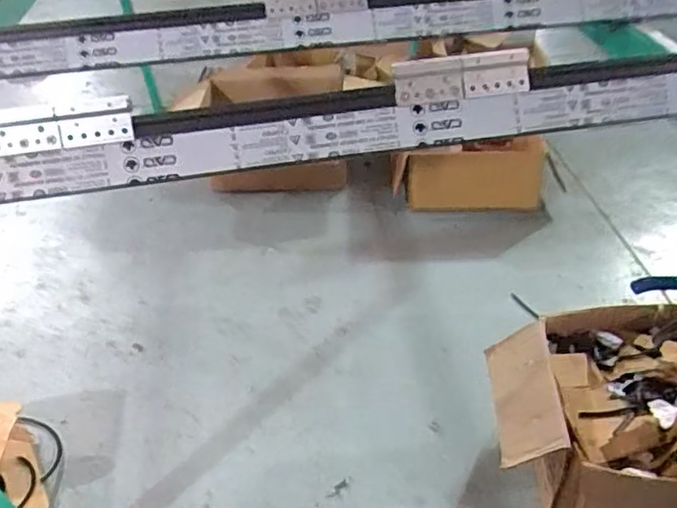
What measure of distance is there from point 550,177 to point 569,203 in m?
0.109

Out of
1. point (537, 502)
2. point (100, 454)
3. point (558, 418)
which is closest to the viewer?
point (558, 418)

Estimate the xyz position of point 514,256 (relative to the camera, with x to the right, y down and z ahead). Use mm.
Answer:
(521, 6, 1795)

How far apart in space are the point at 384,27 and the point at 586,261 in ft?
3.536

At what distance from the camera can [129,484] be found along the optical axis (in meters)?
1.376

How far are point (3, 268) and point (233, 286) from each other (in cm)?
78.3

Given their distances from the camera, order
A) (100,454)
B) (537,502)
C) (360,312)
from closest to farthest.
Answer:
(537,502), (100,454), (360,312)

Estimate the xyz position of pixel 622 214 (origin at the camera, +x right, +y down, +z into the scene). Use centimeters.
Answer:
(86.1, -11.9, 183.9)

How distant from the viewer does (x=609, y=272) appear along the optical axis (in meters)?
1.703

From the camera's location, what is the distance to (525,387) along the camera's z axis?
46.81 inches

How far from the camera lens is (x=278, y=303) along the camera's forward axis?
5.716ft

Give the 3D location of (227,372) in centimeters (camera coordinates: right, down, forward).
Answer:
(-29.6, 31.6, 162.1)

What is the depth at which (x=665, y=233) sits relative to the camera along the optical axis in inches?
73.12

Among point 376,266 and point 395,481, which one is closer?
point 395,481

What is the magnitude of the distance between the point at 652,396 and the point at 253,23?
3.183 ft

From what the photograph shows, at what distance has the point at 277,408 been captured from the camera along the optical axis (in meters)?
1.490

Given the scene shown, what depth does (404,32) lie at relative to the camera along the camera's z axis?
3.106ft

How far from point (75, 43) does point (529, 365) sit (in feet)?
3.234

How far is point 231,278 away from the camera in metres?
1.856

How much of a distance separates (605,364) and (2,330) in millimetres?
1606

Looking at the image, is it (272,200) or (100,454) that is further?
(272,200)

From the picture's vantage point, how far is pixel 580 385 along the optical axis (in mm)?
1201

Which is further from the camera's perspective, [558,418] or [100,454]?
[100,454]
